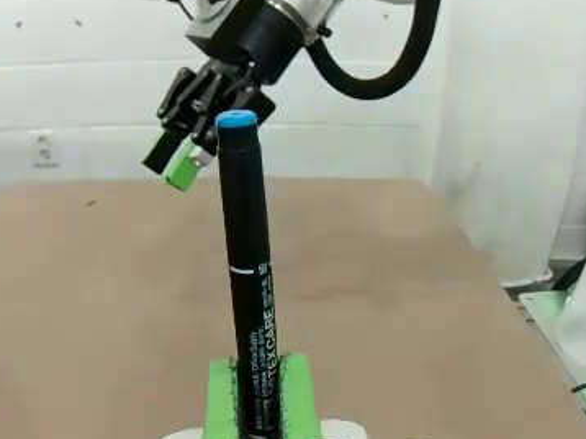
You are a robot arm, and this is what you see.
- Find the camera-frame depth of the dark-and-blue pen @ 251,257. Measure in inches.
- The range from the camera to the dark-and-blue pen @ 251,257 is 4.8 inches.
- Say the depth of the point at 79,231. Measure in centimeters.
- Along the camera's viewing axis, the point at 79,231 is 64.3 centimeters out.
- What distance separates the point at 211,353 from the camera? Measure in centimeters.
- The distance from the camera to the point at 211,353 is 48.3 centimeters.
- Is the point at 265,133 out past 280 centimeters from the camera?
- nope
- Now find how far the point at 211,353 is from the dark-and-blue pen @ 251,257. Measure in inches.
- distance from the dark-and-blue pen @ 251,257 to the point at 211,353 is roughly 15.0 inches
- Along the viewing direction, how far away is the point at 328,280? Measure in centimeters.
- The point at 328,280 has a depth from the camera of 59.1 centimeters.
